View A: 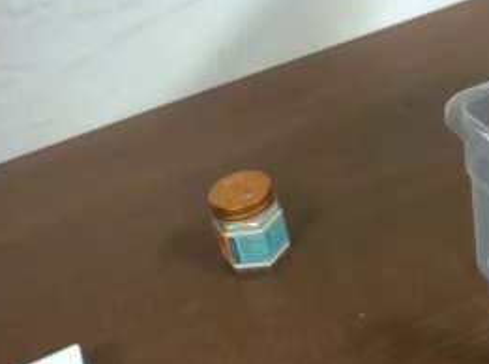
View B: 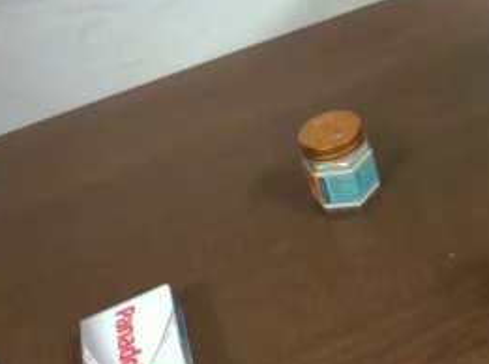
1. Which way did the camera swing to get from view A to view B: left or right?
left
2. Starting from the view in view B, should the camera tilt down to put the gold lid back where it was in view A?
no
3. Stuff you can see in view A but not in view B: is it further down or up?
up
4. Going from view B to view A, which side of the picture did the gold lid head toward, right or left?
left
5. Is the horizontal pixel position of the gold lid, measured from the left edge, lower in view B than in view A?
no
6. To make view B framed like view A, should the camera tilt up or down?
up
